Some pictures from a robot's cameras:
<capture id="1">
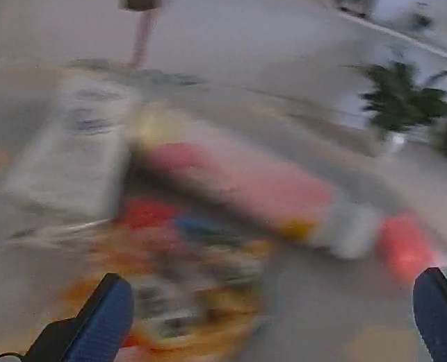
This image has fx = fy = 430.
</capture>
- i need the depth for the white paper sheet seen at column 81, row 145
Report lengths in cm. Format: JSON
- {"result_cm": 24.2}
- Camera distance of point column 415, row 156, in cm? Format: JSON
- {"result_cm": 208.2}
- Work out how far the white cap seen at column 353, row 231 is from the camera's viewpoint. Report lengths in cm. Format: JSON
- {"result_cm": 25.8}
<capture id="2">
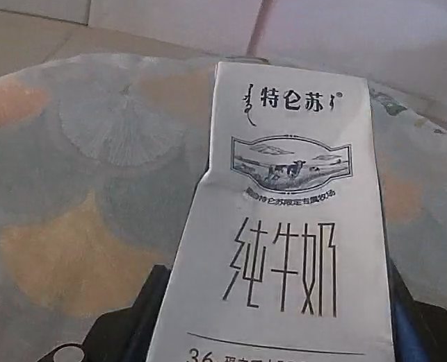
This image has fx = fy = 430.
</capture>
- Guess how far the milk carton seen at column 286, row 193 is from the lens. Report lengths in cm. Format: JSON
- {"result_cm": 10.9}
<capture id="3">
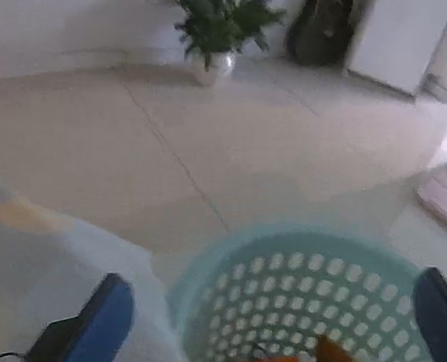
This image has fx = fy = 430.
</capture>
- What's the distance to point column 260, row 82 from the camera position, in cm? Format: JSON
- {"result_cm": 201.1}
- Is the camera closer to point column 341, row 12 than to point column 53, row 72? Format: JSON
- {"result": false}
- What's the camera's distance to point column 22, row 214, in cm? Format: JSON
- {"result_cm": 22.5}
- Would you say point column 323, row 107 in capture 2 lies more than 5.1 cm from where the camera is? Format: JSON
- {"result": true}
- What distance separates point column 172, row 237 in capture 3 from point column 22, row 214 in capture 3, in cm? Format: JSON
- {"result_cm": 96.4}
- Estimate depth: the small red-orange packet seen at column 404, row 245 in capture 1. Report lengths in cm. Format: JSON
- {"result_cm": 29.4}
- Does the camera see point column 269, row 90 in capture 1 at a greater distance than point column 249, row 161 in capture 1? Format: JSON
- {"result": true}
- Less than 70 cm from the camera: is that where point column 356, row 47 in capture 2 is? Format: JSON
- {"result": false}
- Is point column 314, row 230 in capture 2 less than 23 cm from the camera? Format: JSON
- {"result": true}
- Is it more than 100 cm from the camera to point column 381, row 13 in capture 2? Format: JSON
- {"result": true}
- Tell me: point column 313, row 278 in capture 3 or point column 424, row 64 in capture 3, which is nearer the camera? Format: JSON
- {"result": "point column 313, row 278 in capture 3"}
